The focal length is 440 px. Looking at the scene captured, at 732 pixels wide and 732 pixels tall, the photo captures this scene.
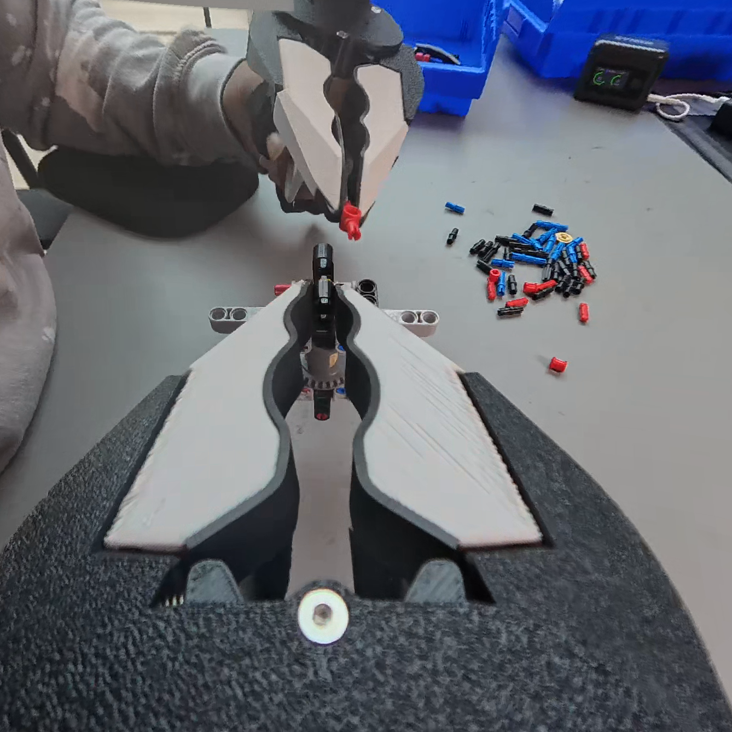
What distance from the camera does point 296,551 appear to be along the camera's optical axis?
0.201 metres

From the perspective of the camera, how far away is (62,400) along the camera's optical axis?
0.232 m

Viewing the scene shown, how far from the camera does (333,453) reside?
23.0cm

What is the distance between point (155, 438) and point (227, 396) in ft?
0.052

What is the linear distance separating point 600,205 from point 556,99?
22.1 centimetres

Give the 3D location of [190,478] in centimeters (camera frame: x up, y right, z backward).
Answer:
(-1.8, -2.9, -7.2)

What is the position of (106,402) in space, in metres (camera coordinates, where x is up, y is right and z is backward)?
(-0.020, -0.145, -0.234)

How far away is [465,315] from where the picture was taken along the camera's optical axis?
0.975ft

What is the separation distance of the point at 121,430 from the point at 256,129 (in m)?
0.203

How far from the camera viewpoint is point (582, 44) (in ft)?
1.711

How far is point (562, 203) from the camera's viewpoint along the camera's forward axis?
1.263 feet

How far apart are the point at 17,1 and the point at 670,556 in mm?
497

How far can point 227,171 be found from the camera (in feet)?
1.169

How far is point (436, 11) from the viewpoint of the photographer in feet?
1.972

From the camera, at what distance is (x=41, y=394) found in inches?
9.18

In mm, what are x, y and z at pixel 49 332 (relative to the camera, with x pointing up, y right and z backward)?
(21, -193, -250)

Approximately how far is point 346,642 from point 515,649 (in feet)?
0.062

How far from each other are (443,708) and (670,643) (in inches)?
1.21
